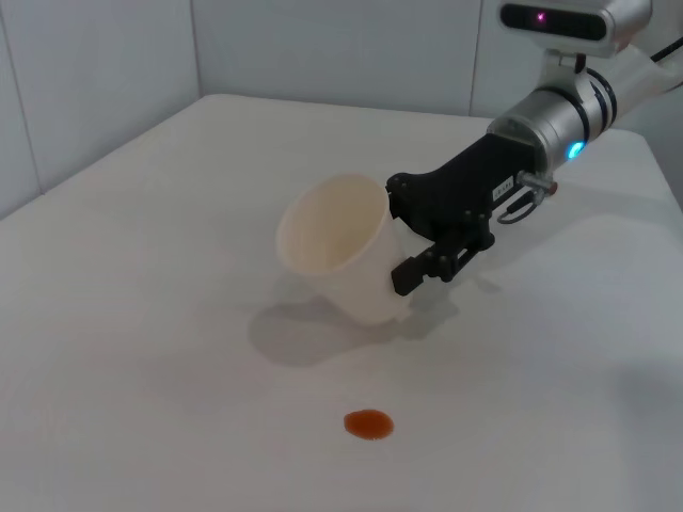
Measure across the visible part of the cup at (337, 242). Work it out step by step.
Physical size ≈ 9.7 cm
Endpoints: (319, 184), (364, 323)
Size in pixels = sqrt((364 - 319)^2 + (323 - 184)^2) = 146 px
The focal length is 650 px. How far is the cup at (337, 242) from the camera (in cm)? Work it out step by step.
Distance = focal length * physical size / size in pixels = 650 * 9.7 / 146 = 43.2 cm
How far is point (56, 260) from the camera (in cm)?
51.1
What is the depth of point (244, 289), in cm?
48.2
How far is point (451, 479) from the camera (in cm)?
33.1
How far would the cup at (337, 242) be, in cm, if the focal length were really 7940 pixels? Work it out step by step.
Distance = focal length * physical size / size in pixels = 7940 * 9.7 / 146 = 527.5 cm
